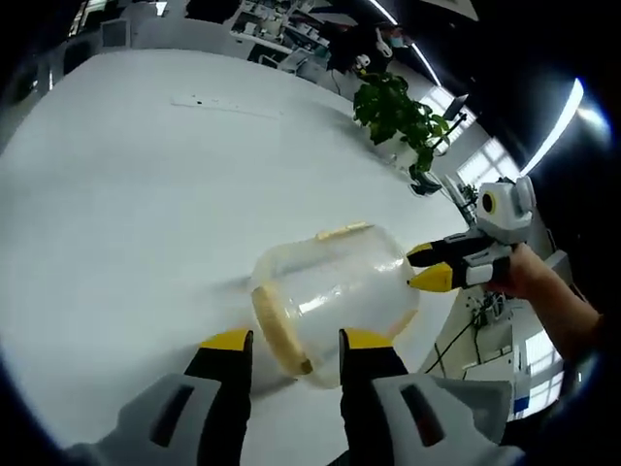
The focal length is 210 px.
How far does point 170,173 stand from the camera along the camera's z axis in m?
0.199

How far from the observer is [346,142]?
547mm

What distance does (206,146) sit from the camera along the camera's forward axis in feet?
0.830

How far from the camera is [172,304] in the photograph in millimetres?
139

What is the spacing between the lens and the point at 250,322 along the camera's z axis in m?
0.169

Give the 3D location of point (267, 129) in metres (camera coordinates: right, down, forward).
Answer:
(-0.075, -0.204, 0.360)

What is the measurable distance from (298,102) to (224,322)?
0.632 meters

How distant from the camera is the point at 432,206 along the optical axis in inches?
28.83

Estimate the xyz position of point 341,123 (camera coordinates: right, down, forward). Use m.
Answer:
(0.123, -0.387, 0.640)

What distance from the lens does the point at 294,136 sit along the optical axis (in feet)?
1.309

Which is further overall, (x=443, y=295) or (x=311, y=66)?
(x=311, y=66)

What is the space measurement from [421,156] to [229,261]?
0.661m

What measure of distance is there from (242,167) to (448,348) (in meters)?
2.682

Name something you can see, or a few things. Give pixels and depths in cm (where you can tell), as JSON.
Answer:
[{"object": "white table", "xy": [126, 194]}, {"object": "potted green plant", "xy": [392, 112], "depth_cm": 49.5}, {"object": "clear plastic container", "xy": [335, 296]}, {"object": "flat white strip", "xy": [218, 103], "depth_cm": 33.1}]

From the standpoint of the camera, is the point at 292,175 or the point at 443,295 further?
the point at 443,295

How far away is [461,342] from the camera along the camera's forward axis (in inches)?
75.45

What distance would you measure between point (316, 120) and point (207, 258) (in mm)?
508

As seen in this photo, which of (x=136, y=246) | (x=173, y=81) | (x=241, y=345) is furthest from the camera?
(x=173, y=81)
